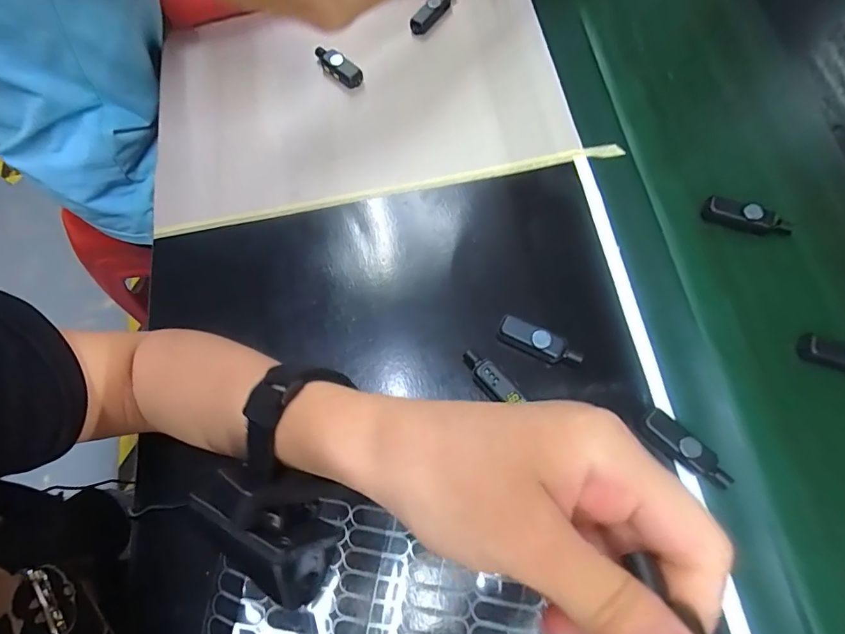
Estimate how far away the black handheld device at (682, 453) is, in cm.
27.7
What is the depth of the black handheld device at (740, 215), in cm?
33.2
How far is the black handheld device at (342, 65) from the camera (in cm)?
41.9
